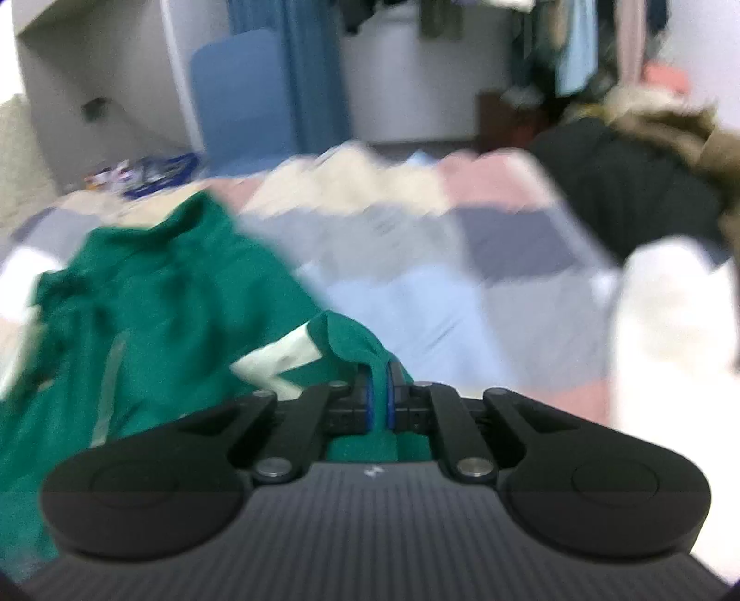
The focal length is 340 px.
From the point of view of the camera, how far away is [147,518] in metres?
0.03

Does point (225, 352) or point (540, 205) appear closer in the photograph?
point (225, 352)

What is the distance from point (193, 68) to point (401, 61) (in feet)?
4.31

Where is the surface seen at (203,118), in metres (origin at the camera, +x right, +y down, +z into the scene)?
(-0.674, -0.654, 1.135)

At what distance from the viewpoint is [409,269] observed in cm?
42.6

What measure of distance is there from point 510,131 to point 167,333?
1933 mm

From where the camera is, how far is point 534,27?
1.04 m

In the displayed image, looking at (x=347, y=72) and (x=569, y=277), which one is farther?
(x=347, y=72)

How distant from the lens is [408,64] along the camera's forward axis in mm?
1832

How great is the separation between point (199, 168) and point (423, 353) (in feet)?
4.18

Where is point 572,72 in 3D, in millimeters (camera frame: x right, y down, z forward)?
(808, -847, 1010)

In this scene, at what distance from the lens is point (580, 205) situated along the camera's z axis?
471 mm

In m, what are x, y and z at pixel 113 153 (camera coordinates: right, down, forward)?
(-1.135, -0.563, 1.101)

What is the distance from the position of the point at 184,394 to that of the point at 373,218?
0.38m

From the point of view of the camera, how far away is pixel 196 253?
414mm

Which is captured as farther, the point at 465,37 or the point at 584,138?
the point at 465,37

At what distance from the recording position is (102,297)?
387mm

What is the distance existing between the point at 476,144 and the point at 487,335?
2.23 meters

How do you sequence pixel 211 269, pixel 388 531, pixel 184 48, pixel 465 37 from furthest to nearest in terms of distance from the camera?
1. pixel 465 37
2. pixel 184 48
3. pixel 211 269
4. pixel 388 531

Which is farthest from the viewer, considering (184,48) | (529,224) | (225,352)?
(184,48)

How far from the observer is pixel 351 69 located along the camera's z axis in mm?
1827

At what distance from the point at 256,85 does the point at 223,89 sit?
5.31 inches

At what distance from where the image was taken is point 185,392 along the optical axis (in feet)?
0.93
